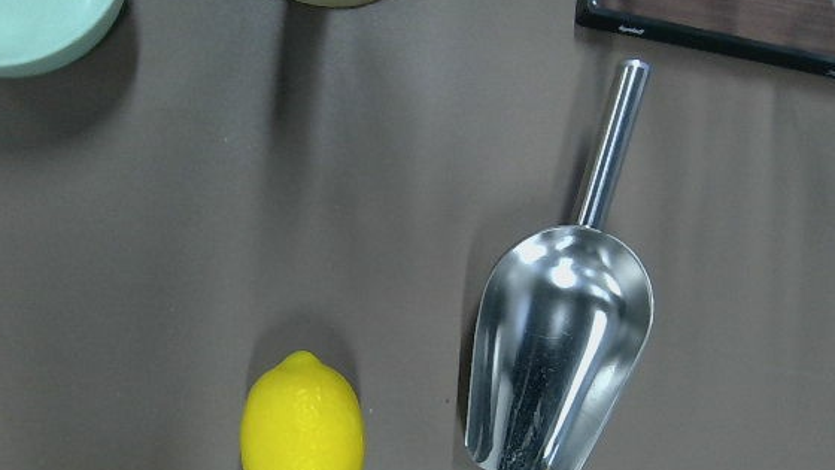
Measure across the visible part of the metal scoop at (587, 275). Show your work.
Real span: about 8.1 cm
Endpoints: (518, 246), (652, 302)
Span in the image = sqrt((652 - 518)^2 + (302 - 246)^2) = 145 px
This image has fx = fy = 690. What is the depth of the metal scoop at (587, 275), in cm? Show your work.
Distance = focal length * real span / span in the image = 690 * 8.1 / 145 = 38.5 cm
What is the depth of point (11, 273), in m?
0.375
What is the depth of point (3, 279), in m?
0.374
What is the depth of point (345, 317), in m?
0.400
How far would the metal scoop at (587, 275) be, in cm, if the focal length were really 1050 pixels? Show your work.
Distance = focal length * real span / span in the image = 1050 * 8.1 / 145 = 58.7 cm
